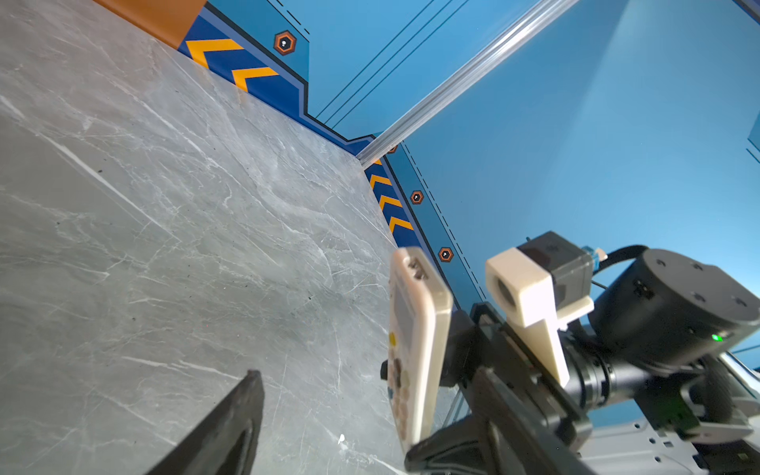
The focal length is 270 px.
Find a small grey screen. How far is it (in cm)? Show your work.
Location: (402, 306)
Edges: (396, 287), (411, 338)
Size in the image = √((411 - 396)² + (338 - 287)²) = 53 px
Actual size ≈ 2.6 cm
Depth = focal length · actual size / size in the image = 270 · 2.6 / 53 = 13.2 cm
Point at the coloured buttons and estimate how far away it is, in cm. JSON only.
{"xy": [397, 382], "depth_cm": 16.3}
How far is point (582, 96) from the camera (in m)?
0.669
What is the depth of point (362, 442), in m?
0.358
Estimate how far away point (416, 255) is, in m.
0.136
